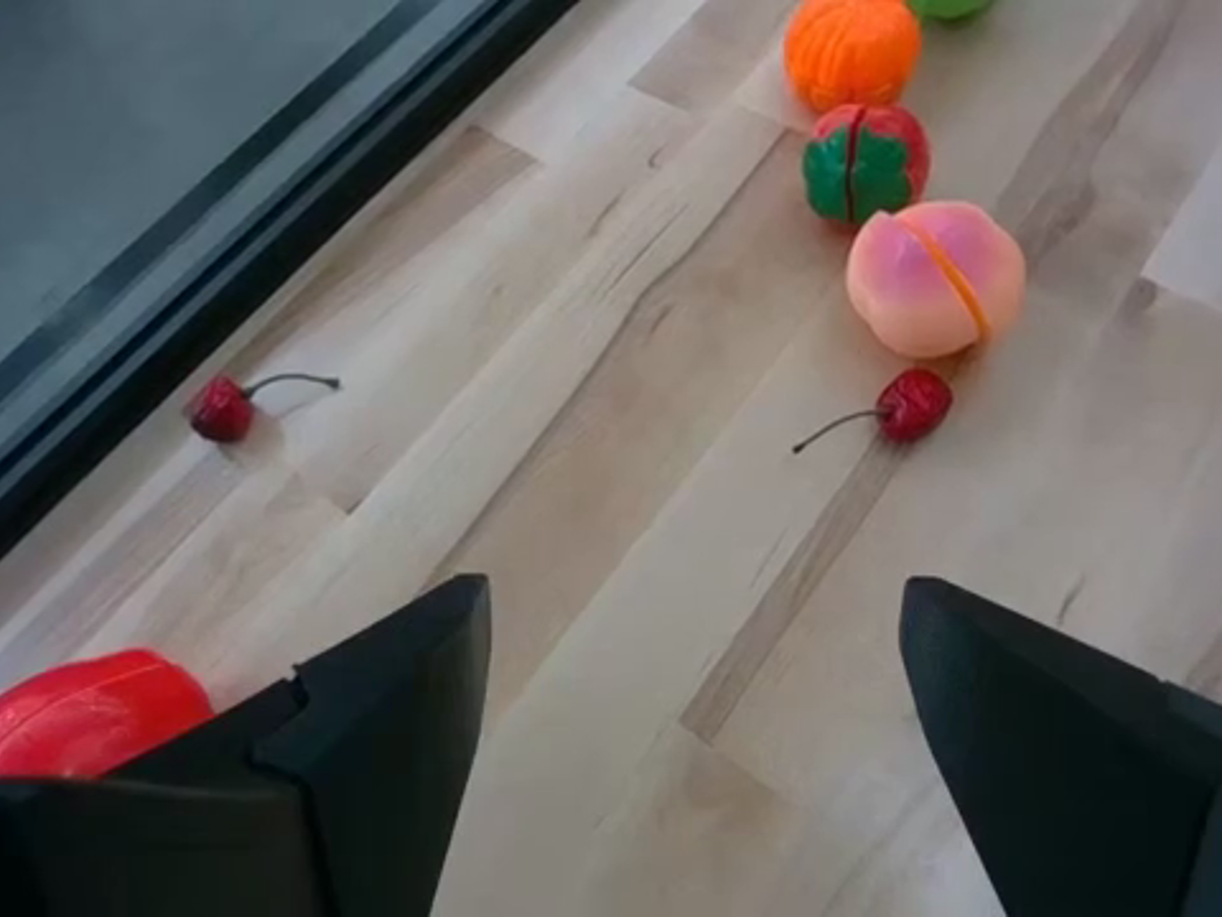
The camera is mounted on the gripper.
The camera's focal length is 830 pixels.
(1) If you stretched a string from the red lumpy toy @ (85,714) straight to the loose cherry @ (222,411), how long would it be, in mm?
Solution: 115 mm
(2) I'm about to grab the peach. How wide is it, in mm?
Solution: Something like 54 mm.
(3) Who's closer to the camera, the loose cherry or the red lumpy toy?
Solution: The red lumpy toy, by the look of it.
